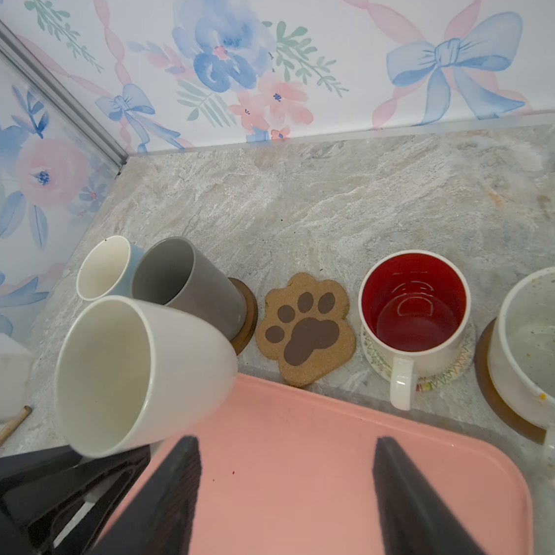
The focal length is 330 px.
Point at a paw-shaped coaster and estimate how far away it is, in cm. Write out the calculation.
Pixel: (306, 336)
Endpoints: (265, 355), (348, 299)
Span in the image = sqrt((348 - 265)**2 + (355 - 299)**2) = 100 px
Actual span ~ 11.2 cm
Depth = focal length * actual span / span in the image = 330 * 11.2 / 100 = 37.0 cm
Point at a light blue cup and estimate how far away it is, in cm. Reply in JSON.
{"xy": [106, 273], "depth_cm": 44.0}
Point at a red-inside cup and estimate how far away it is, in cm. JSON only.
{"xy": [414, 299], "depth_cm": 32.4}
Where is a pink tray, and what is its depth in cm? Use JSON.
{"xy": [286, 503], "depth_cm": 30.7}
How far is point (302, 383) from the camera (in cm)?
35.1
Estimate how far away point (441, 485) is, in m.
0.271
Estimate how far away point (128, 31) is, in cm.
50.7
